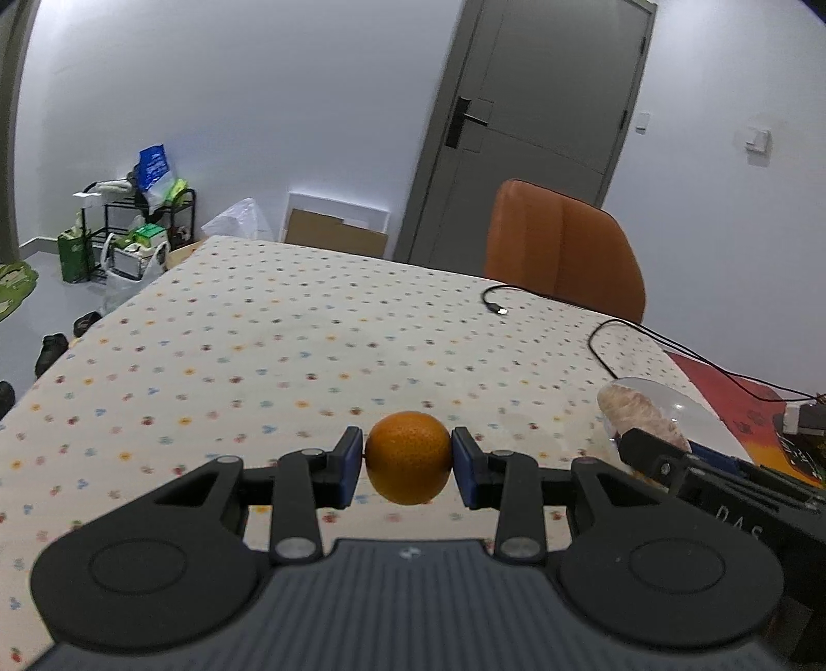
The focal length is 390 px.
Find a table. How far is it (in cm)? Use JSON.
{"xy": [258, 331], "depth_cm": 31.8}
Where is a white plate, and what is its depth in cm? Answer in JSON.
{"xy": [687, 413], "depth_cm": 32.4}
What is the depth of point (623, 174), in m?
1.464
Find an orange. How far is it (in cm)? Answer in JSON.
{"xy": [408, 457], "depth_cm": 13.2}
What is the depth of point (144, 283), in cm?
129.3
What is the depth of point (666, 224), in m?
1.170
